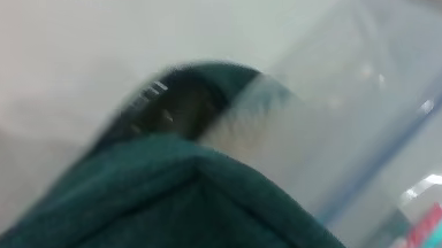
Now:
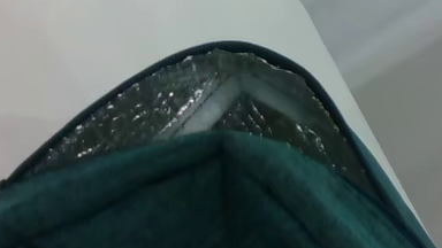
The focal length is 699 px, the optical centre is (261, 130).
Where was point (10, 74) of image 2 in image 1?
[8, 28]
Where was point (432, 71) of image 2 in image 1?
out of view
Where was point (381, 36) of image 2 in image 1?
out of view
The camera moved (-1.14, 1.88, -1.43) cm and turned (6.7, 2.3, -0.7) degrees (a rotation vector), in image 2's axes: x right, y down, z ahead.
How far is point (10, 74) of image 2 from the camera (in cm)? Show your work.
Match in image 1: (8, 28)
Lens distortion: small
Without the rotation = (8, 28) rotated by (-6.7, -2.3, 0.7) degrees = (-21, 106)
Shift in y = 106 - 74 = 32 px
Pixels from centre = 106 - 130 = -24 px
Depth = (focal length · move down - pixels from centre · move ahead) / shift = (699 · 1.88 - (-24) · (-1.43)) / 32 = (1314.12 - 34.32) / 32 = 1279.8 / 32 = 40.0 cm
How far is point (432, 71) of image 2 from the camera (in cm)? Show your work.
Match in image 1: out of view, so can't triangulate
Estimated depth ≈ 166.1 cm
